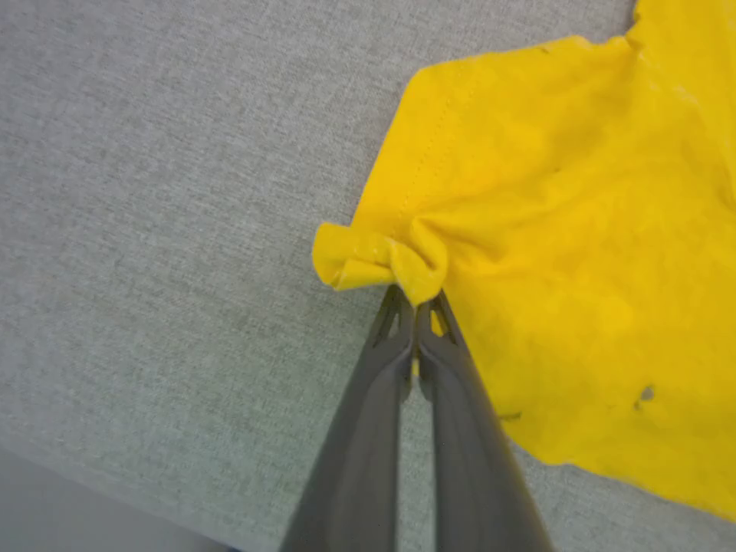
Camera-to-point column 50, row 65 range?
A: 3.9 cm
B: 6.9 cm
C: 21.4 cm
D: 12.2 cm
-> D
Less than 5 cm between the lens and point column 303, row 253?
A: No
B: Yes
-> A
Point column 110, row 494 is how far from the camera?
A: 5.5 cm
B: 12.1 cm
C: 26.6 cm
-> B
